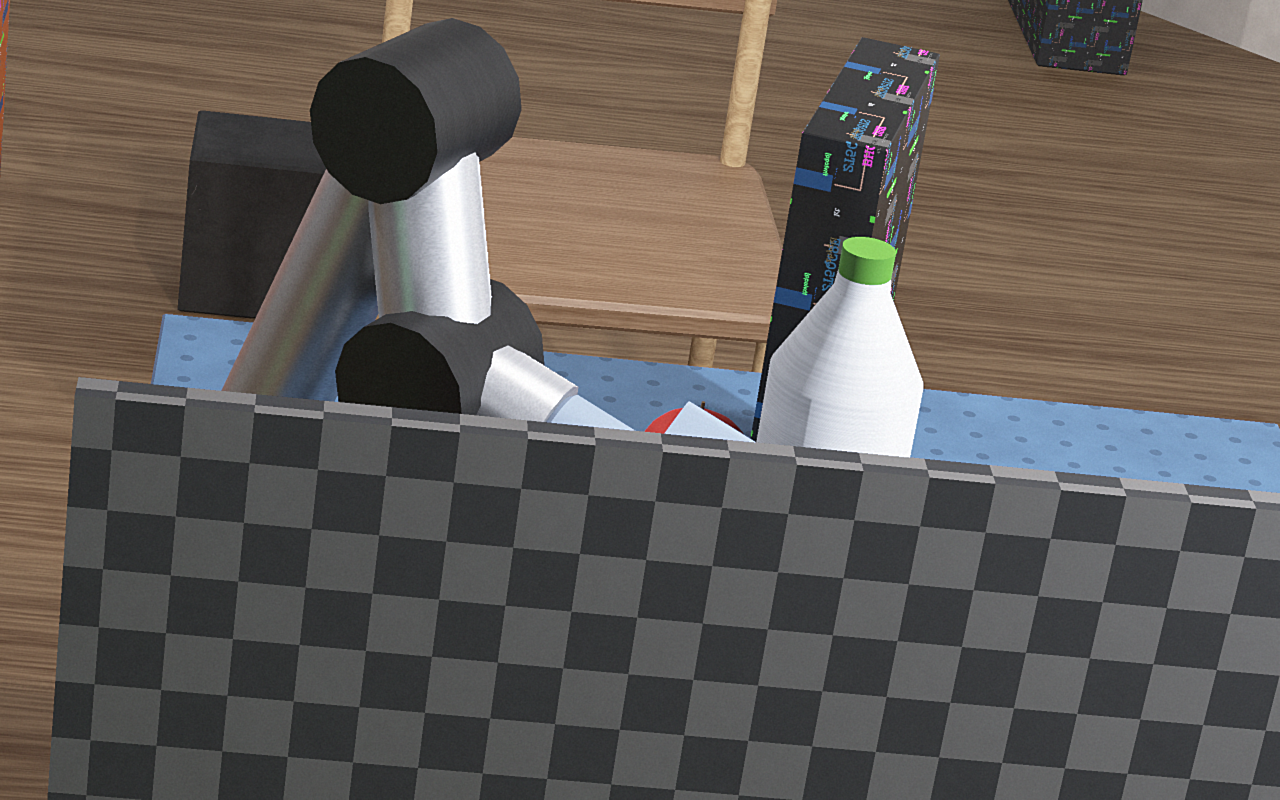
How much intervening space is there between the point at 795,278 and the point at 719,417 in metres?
0.17

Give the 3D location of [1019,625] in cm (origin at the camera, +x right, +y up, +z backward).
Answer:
(19.3, -11.5, -168.9)

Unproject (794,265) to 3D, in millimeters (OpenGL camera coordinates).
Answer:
(95, 82, -2037)

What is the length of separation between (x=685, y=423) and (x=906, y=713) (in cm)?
21.4

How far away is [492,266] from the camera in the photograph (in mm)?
3296

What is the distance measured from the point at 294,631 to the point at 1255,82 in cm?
406.8

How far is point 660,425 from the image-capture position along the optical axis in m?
2.18

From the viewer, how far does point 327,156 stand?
5.887 feet

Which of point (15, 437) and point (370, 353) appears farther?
point (15, 437)

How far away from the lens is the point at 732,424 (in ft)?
7.17

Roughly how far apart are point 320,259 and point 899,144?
40.6 cm

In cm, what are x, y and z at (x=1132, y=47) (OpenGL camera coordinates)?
(80.3, 57.5, -542.0)

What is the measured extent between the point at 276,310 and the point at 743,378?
60.8cm

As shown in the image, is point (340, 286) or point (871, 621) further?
point (340, 286)

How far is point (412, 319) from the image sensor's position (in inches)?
70.28

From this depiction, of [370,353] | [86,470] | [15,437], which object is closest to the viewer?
[86,470]

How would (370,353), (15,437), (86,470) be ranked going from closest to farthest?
(86,470), (370,353), (15,437)

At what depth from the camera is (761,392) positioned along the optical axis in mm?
2077

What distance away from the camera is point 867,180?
2.00 metres

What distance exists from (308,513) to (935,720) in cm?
34.2

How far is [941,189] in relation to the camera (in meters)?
4.89

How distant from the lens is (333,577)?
1.66 meters
